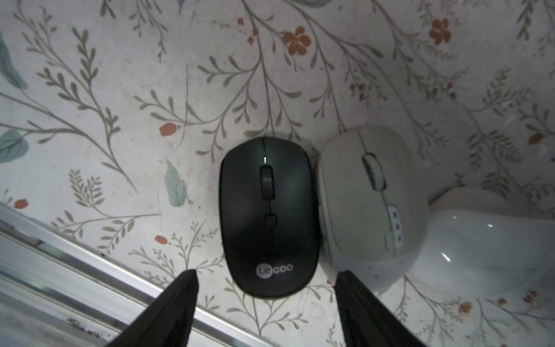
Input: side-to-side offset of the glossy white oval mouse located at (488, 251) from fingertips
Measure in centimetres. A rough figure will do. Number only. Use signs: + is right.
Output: +14
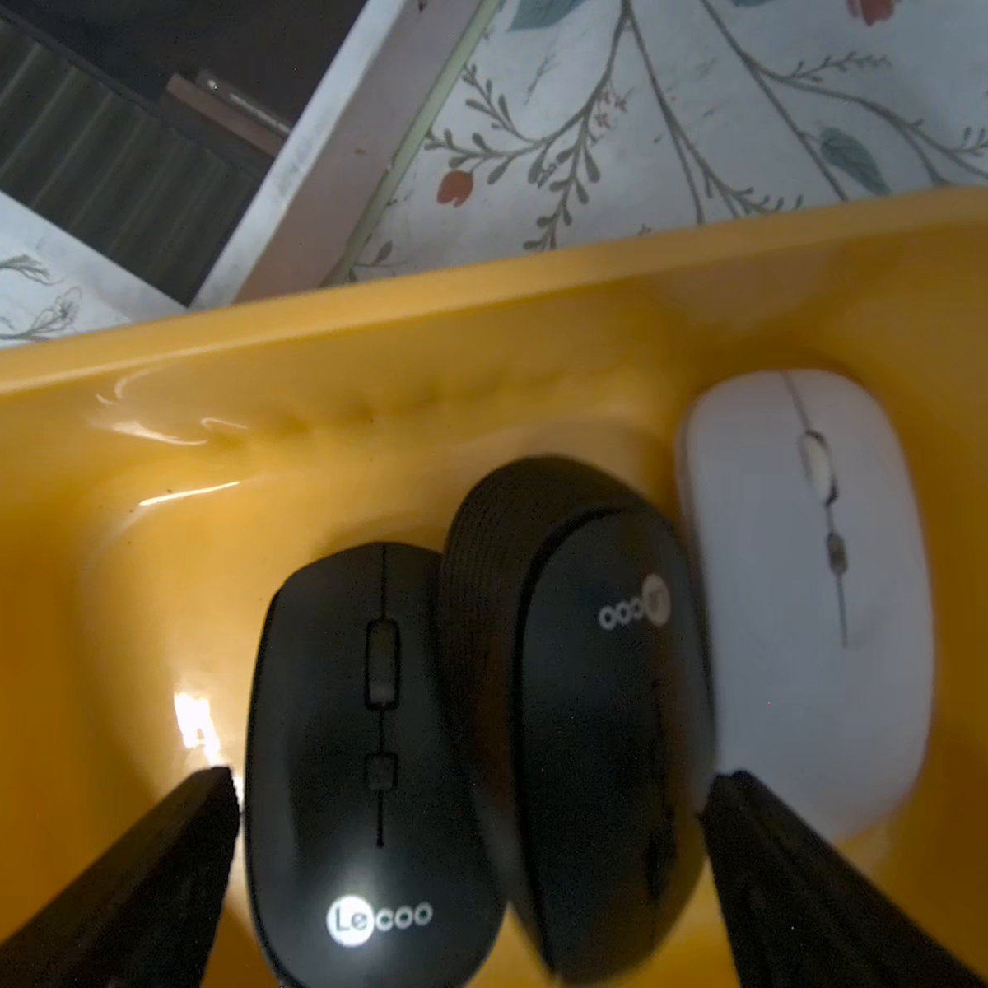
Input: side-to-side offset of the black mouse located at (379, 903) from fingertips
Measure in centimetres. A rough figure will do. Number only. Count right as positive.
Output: -2
